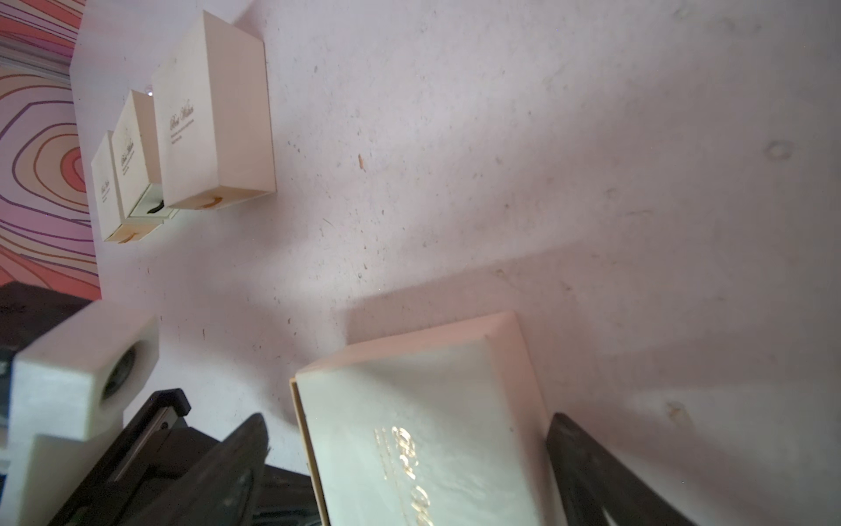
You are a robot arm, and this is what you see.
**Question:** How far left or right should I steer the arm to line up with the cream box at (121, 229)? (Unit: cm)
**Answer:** 31.3 centimetres left

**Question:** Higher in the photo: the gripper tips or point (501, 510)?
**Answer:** the gripper tips

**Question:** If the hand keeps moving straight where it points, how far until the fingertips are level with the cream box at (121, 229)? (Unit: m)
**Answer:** 0.236 metres

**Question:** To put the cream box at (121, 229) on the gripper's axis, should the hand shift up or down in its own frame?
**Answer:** down

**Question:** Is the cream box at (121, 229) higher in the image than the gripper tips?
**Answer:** yes

